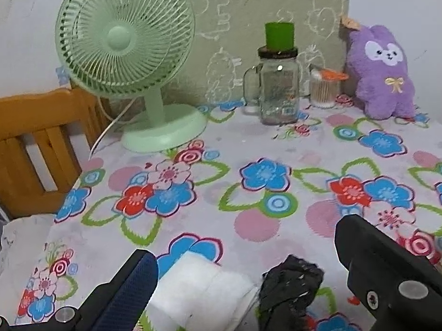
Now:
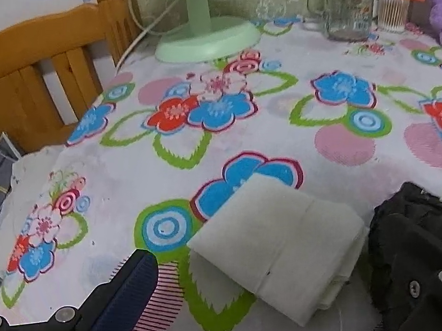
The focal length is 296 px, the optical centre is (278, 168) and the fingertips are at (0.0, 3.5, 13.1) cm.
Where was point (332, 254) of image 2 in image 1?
[229, 304]
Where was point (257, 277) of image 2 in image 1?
[185, 317]
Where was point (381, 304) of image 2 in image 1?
out of view
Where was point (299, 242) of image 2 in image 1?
[209, 296]
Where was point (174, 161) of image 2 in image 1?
[136, 239]
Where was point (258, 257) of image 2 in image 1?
[186, 305]
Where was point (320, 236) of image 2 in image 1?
[221, 293]
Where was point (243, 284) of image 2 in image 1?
[178, 322]
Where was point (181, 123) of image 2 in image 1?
[140, 208]
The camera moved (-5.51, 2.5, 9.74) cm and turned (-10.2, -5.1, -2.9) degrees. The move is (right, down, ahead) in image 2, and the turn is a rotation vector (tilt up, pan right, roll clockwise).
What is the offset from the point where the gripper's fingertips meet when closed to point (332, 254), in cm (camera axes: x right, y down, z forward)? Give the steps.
In image 1: (229, 304)
Lens distortion: too large to triangulate
Depth ≈ 15.4 cm
Right of the camera ≈ 2.9 cm
Down from the camera ≈ 4.7 cm
From the fingertips = (right, down, depth) - fingertips = (2.9, 4.7, 15.4) - (0.0, 3.5, 13.1) = (2.9, 1.2, 2.3) cm
Is that point where the fingertips would close? no
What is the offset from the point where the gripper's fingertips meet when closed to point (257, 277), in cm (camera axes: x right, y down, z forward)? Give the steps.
In image 1: (185, 317)
Lens distortion: too large to triangulate
Depth ≈ 15.4 cm
Right of the camera ≈ -1.1 cm
Down from the camera ≈ 5.9 cm
From the fingertips = (right, down, depth) - fingertips = (-1.1, 5.9, 15.4) - (0.0, 3.5, 13.1) = (-1.1, 2.4, 2.3) cm
Is that point where the fingertips would close? no
